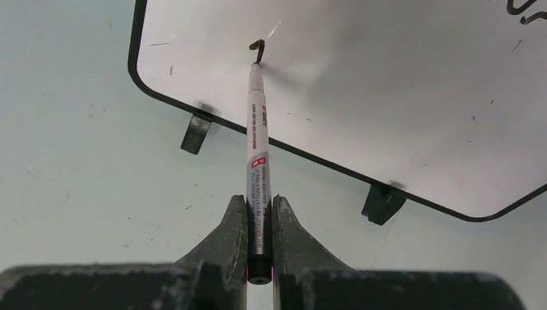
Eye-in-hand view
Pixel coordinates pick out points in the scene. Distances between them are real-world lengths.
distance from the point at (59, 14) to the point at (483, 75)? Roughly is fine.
~0.27 m.

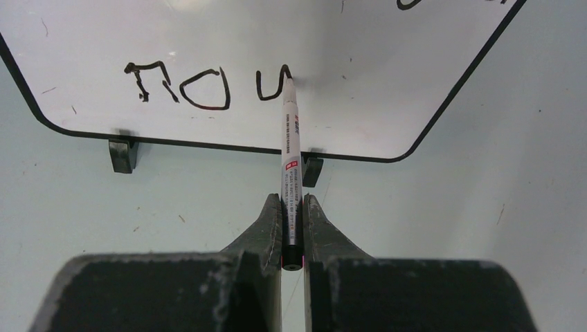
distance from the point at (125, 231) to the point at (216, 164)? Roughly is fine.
~0.09 m.

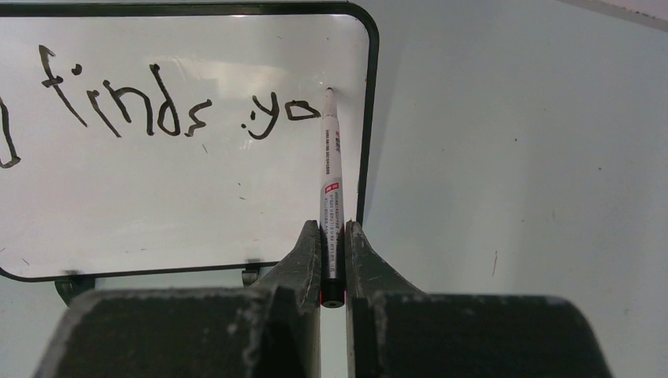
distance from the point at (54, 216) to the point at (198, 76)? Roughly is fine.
~0.16 m.

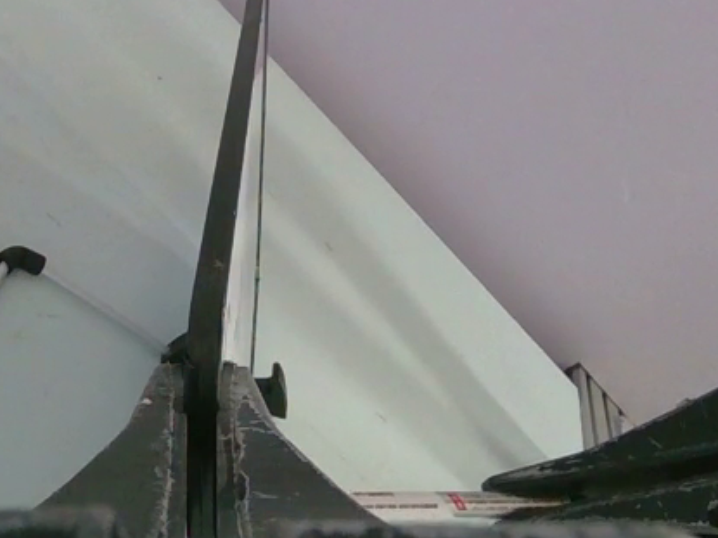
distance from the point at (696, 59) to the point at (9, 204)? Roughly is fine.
~0.67 m.

